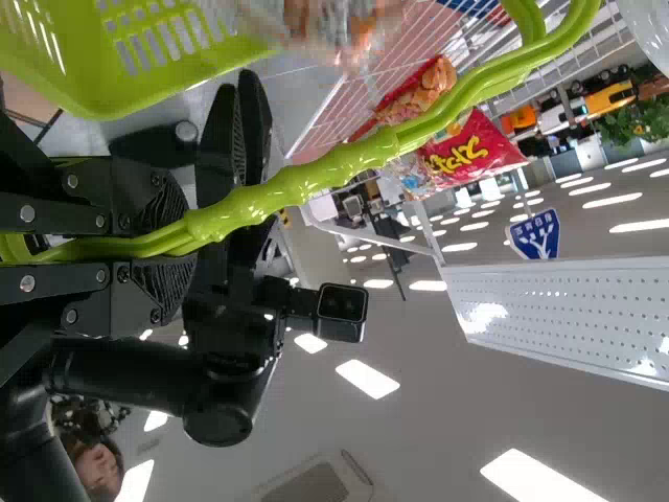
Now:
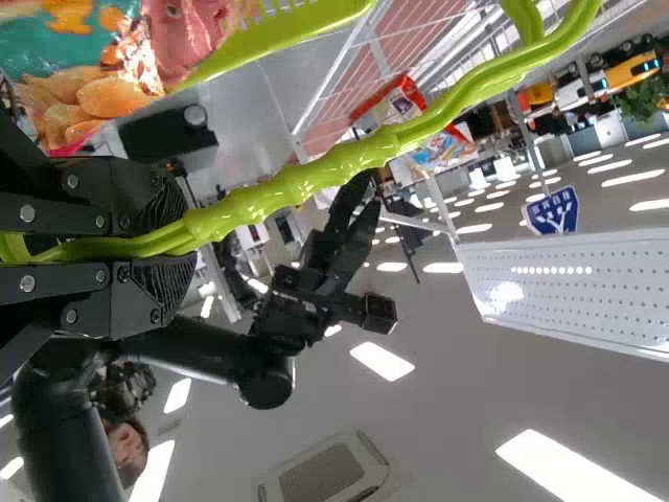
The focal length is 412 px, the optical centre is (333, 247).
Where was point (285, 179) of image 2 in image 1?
moved
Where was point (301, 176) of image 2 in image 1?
moved
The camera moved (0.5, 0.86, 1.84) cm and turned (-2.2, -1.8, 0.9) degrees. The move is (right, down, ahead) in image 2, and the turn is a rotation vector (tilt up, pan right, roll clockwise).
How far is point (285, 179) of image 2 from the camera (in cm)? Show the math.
Match in image 1: it moved, so can't triangulate
Depth ≈ 15.8 cm
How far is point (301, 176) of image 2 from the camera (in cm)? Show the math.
Match in image 1: it moved, so can't triangulate
Depth ≈ 16.0 cm
